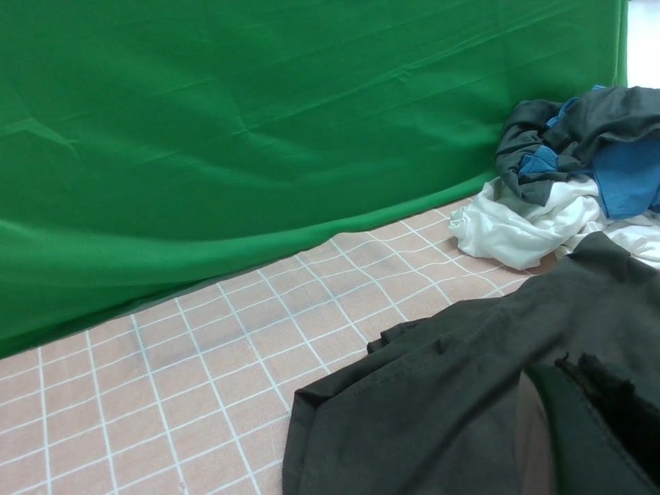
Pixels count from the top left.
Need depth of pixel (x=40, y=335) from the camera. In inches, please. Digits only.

25.5

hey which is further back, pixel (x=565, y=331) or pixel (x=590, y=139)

pixel (x=590, y=139)

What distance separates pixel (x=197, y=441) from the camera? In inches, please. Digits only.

19.7

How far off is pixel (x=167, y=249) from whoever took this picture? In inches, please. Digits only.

26.4

